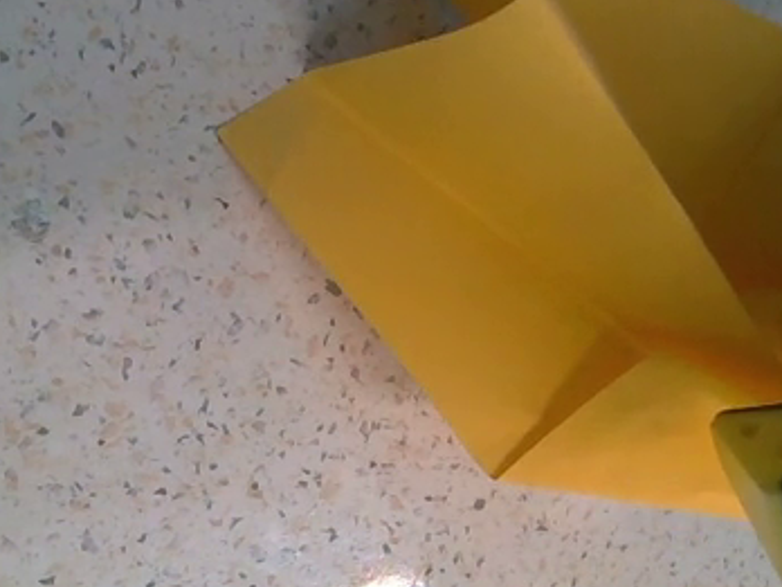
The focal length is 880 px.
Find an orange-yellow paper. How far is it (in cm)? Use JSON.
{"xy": [578, 196], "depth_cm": 18.2}
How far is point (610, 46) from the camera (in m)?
0.207
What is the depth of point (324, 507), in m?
0.218
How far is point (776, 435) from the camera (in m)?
0.171
